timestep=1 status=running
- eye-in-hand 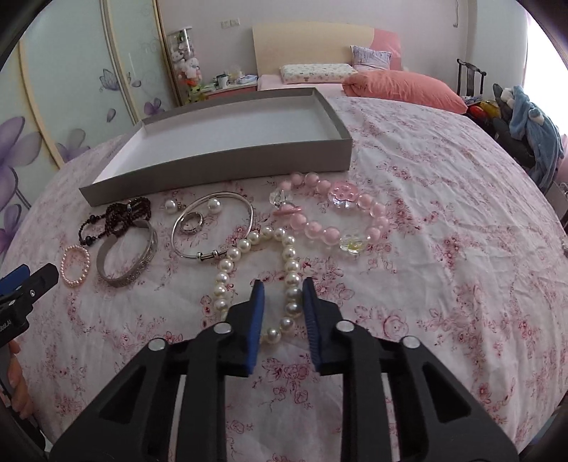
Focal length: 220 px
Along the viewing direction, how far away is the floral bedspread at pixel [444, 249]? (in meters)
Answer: 0.133
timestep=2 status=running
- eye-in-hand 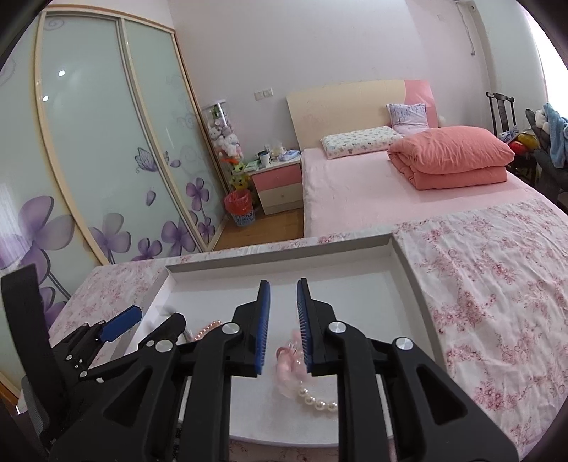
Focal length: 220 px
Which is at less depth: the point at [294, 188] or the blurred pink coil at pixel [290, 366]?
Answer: blurred pink coil at pixel [290, 366]
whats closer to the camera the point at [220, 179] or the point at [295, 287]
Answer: point at [295, 287]
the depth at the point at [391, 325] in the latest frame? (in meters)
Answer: 0.171
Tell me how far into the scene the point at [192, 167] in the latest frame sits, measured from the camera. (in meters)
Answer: 1.712
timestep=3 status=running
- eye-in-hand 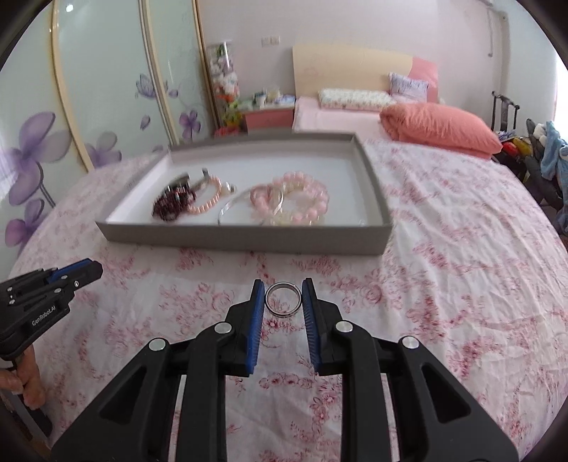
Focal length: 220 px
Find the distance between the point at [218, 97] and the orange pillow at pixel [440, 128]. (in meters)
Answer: 1.898
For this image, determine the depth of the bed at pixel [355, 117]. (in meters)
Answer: 1.325
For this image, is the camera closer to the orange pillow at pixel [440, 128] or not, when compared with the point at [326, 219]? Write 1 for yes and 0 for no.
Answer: 0
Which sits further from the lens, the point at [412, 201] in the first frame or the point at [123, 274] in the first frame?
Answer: point at [412, 201] in the first frame
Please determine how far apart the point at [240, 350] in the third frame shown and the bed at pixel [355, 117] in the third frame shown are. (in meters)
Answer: 1.590
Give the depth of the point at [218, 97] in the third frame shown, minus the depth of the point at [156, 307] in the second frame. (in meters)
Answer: 1.522
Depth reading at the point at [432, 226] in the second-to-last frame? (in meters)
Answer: 0.262
